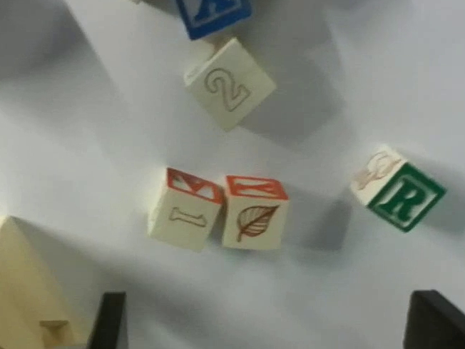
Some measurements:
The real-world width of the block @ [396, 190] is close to 0.04 metres.
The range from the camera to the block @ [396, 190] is 0.26 metres.
